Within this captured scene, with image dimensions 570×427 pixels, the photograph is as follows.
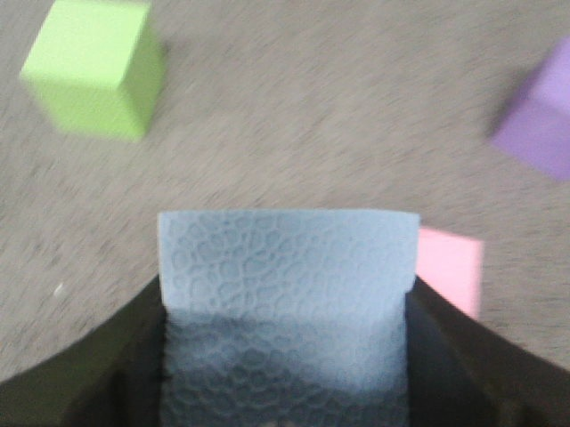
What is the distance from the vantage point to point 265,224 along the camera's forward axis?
0.092 meters

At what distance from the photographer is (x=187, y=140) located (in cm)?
31.9

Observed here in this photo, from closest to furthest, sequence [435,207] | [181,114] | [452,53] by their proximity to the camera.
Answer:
[435,207] → [181,114] → [452,53]

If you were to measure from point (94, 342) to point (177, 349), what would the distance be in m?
0.018

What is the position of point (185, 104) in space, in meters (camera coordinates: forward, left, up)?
(0.332, 0.076, 0.068)

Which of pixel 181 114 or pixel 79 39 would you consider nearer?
pixel 79 39

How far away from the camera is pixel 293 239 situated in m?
0.092

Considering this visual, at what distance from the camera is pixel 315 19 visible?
37.1 centimetres

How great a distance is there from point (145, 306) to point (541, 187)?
0.306 metres

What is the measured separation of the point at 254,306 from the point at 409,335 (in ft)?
0.113

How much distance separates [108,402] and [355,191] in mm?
253

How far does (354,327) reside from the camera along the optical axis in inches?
3.62

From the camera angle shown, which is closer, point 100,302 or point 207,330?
point 207,330

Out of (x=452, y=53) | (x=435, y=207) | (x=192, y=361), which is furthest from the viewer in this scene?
(x=452, y=53)

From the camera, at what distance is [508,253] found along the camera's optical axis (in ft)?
0.957

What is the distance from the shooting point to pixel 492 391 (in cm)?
6.4

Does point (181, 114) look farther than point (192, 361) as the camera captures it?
Yes

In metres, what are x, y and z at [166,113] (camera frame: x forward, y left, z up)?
(0.328, 0.090, 0.060)

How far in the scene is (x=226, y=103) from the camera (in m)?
0.334

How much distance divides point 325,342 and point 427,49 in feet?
1.072

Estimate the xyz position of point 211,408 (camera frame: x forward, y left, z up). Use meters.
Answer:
(0.089, 0.015, -0.044)

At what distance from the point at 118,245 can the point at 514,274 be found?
25.7 centimetres

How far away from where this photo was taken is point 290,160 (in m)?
0.315
